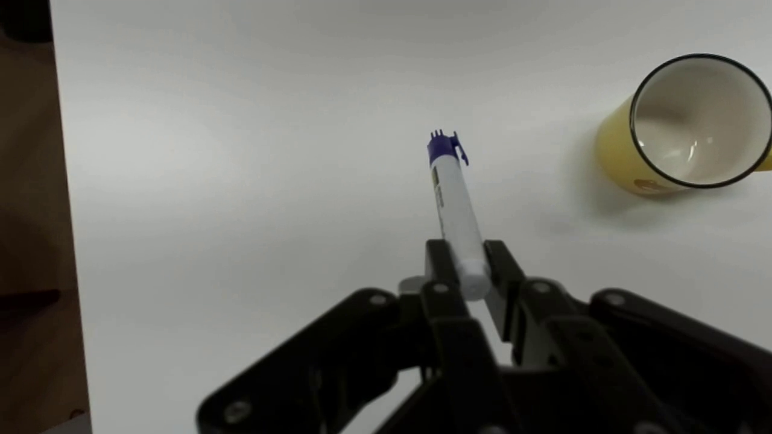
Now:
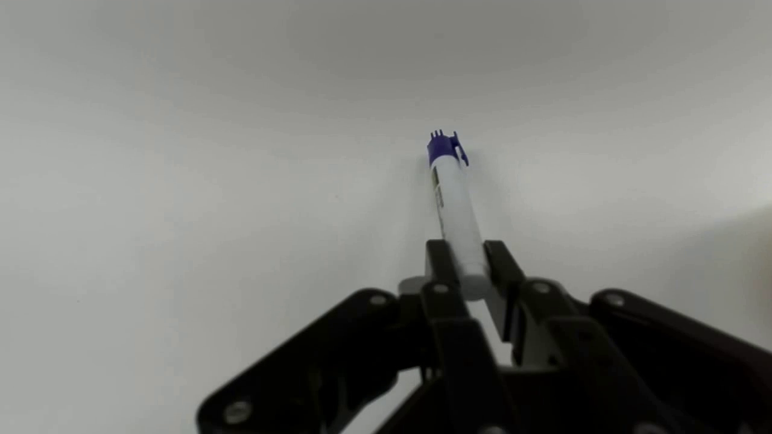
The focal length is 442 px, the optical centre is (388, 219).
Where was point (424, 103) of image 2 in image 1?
[387, 32]
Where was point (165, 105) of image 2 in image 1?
[216, 24]
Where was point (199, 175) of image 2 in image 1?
[240, 74]
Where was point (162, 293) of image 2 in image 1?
[221, 148]
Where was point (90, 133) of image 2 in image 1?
[168, 42]
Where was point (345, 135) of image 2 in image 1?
[334, 52]
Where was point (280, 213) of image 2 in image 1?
[291, 102]
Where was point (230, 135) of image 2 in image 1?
[260, 48]
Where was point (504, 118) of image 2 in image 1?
[438, 46]
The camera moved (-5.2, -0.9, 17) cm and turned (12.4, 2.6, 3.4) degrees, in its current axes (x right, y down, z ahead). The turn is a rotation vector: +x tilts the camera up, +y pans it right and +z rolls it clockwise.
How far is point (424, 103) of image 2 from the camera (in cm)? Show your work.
Match in image 1: (387, 32)
Lens distortion: small
With the camera's turn undone = (387, 32) rotated by (-12.4, -2.6, -3.4) degrees = (360, 138)
Shift in x = 360 − 424 = -64 px
Pixels from centre = 360 − 388 = -28 px
Depth = (focal length × move right − pixels from centre × move ahead) / shift = (442 × (-5.2) − (-28) × 17) / (-64) = (-2298.4 − (-476)) / (-64) = -1822.4 / (-64) = 28.5 cm
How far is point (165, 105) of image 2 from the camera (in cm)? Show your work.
Match in image 1: (216, 24)
Lens distortion: small
With the camera's turn undone = (216, 24) rotated by (-12.4, -2.6, -3.4) degrees = (197, 138)
Shift in y = 138 − 105 = 33 px
Pixels from centre = 138 − 219 = -81 px
Depth = (focal length × move down − pixels from centre × move ahead) / shift = (442 × (-0.9) − (-81) × 17) / 33 = (-397.8 − (-1377)) / 33 = 979.2 / 33 = 29.7 cm
